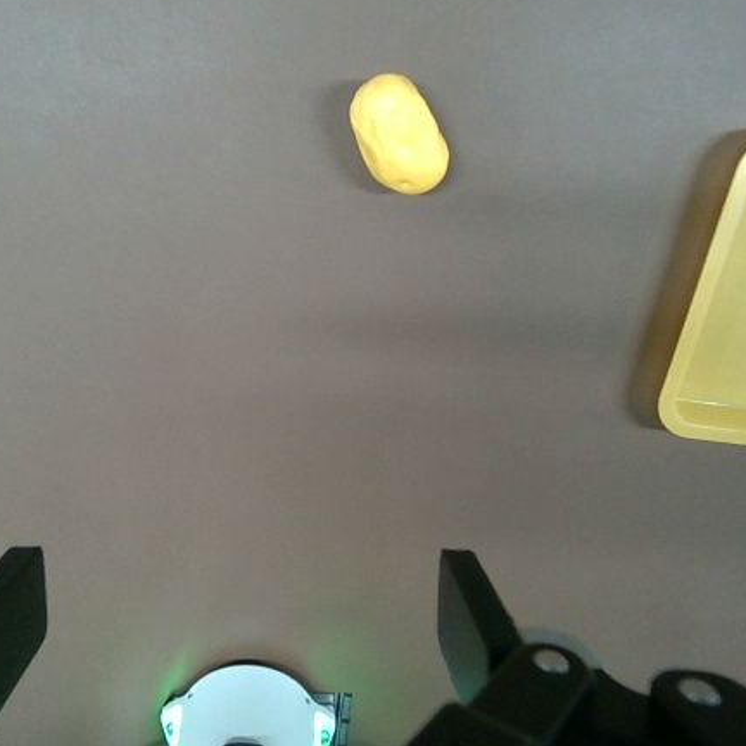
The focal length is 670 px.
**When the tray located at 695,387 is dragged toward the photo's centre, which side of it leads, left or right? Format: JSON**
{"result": "left"}

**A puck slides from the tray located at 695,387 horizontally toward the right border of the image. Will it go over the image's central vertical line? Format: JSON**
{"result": "no"}

